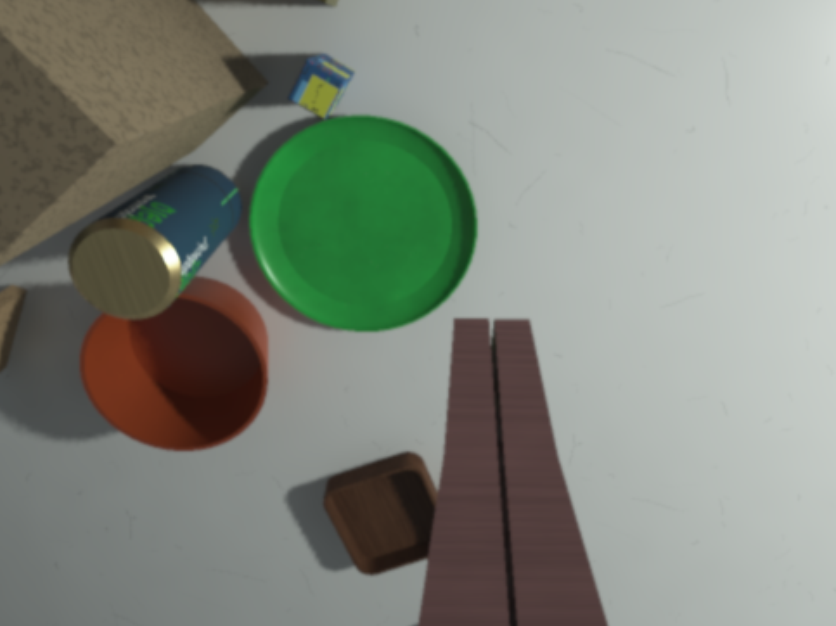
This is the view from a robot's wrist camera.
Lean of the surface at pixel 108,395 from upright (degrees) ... 10 degrees
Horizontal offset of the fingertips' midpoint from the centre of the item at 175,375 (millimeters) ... 231 mm
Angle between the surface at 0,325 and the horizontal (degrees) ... 90 degrees
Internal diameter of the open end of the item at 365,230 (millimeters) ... 152 mm
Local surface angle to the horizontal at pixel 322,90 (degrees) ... 0 degrees
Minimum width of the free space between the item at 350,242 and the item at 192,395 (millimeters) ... 22 mm
